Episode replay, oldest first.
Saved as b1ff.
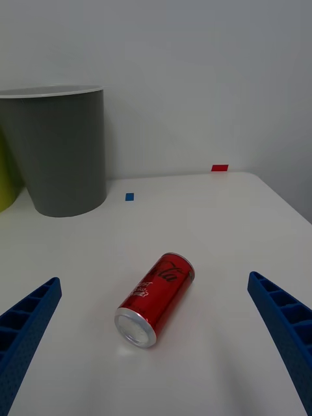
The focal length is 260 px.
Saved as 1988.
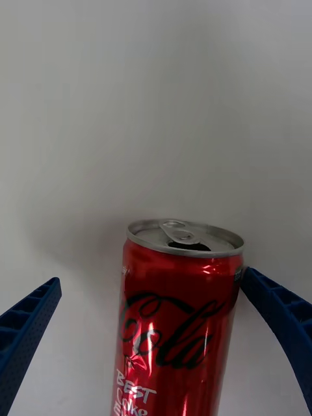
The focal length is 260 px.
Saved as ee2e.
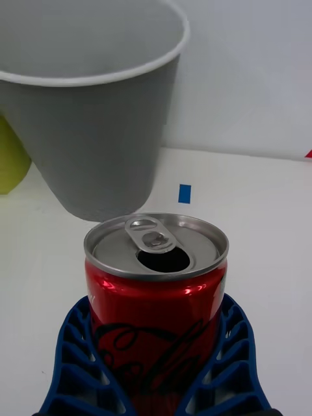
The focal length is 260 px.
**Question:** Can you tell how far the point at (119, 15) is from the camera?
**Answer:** Roughly 29.2 centimetres from the viewpoint.

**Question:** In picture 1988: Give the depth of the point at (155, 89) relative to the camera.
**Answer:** Looks like 13.2 centimetres.

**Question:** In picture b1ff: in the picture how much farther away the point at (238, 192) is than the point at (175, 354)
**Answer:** 32.3 centimetres.

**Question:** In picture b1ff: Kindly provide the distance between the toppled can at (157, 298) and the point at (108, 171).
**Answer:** Roughly 45.5 centimetres in a straight line.

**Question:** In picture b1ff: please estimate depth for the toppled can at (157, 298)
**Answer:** Approximately 27.3 centimetres.

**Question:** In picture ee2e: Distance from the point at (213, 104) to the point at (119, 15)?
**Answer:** It's about 17.9 centimetres.

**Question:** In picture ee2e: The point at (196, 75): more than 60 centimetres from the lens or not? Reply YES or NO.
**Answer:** NO

